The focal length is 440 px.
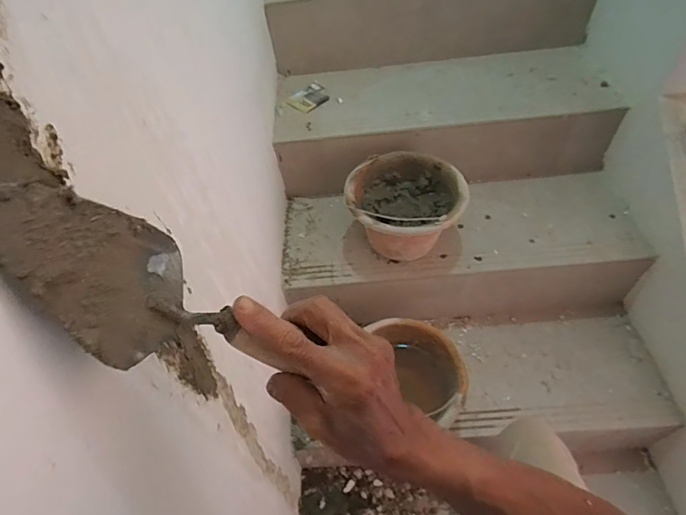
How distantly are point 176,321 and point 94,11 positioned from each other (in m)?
0.229

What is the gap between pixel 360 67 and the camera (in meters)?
1.168

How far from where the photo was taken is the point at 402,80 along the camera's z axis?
43.58 inches

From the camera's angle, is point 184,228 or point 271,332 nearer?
point 271,332

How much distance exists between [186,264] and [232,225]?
194mm

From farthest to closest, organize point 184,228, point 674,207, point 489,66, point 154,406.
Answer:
point 489,66
point 674,207
point 184,228
point 154,406

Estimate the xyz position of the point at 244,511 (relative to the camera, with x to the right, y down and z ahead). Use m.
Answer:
(-0.130, 0.332, 0.575)

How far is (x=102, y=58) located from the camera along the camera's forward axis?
315 mm

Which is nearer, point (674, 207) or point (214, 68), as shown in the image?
point (214, 68)

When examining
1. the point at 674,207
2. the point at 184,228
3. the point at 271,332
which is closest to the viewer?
the point at 271,332

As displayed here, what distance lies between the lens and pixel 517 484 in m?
0.359

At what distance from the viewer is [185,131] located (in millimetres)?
473

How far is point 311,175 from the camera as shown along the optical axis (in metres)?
1.112

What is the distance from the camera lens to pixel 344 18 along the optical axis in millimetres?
1070

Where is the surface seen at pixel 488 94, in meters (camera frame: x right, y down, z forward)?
(0.354, -0.400, 1.091)

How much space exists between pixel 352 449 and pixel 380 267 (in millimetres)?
696

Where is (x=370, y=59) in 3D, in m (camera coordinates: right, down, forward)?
(0.070, -0.521, 1.157)

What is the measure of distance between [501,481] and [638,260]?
0.778 m

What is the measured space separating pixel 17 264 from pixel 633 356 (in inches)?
46.30

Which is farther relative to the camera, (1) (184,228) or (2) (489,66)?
(2) (489,66)

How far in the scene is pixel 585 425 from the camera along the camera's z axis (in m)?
0.946

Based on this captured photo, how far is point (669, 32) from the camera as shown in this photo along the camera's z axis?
0.821 metres

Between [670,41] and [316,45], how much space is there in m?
0.738
